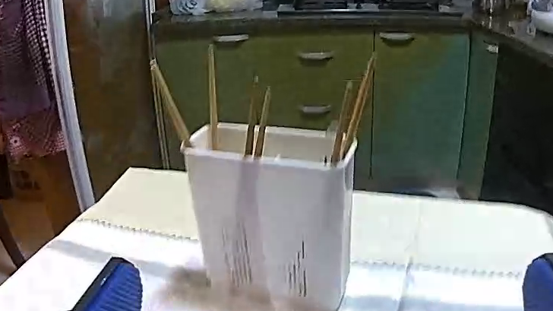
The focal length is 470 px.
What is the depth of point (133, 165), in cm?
161.1
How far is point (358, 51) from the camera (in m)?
1.819
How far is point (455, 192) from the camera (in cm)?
208.9
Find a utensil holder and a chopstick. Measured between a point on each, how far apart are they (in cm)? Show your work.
Utensil holder: pixel (274, 217), depth ≈ 38.3 cm
Chopstick: pixel (185, 134), depth ≈ 39.0 cm
Offset across the image ≈ 10.3 cm
Depth offset = 39.0 − 38.3 = 0.7 cm
Total distance = √(offset across the image² + depth offset²) = √(10.3² + 0.7²) = 10.3 cm
